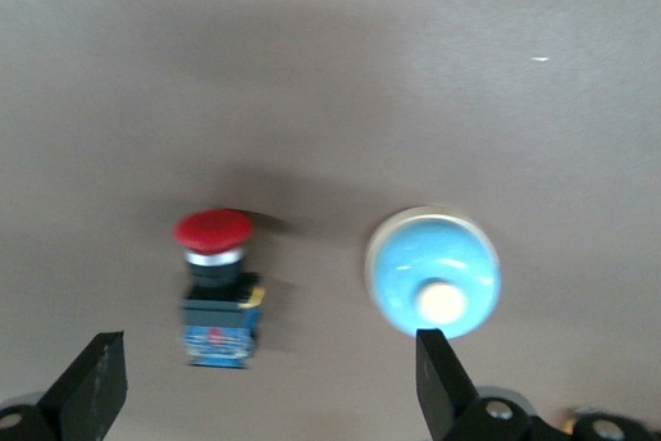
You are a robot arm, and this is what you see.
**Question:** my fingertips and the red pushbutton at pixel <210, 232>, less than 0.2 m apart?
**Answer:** yes

